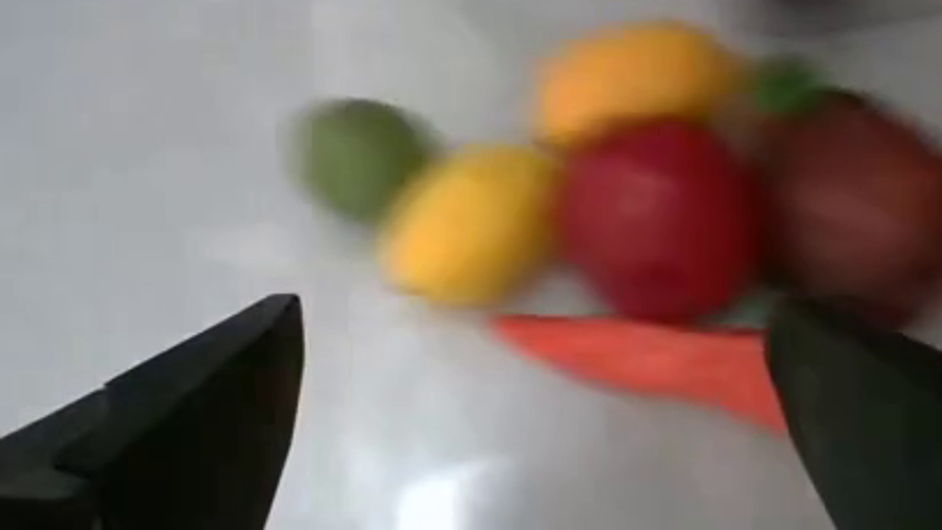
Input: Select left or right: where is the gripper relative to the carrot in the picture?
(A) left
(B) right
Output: (A)
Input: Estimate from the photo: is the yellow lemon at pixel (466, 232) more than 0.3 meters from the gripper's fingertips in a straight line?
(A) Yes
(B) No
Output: (B)
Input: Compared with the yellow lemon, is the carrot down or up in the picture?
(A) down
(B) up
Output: (A)
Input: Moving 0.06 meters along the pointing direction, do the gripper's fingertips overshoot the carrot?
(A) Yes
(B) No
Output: (B)
